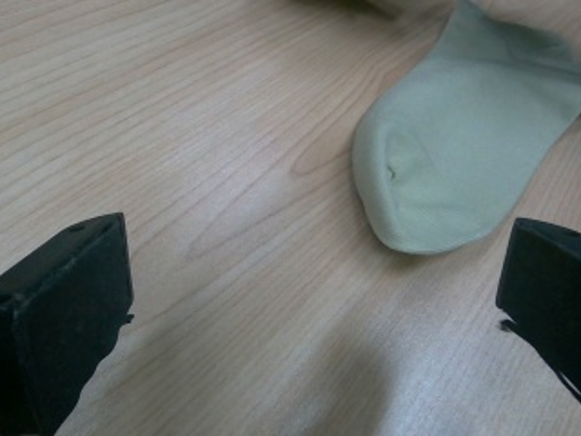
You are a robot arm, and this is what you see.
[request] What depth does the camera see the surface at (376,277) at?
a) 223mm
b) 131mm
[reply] b
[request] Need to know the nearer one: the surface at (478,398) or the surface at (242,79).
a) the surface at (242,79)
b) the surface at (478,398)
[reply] b
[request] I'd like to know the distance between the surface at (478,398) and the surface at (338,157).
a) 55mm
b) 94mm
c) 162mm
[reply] b
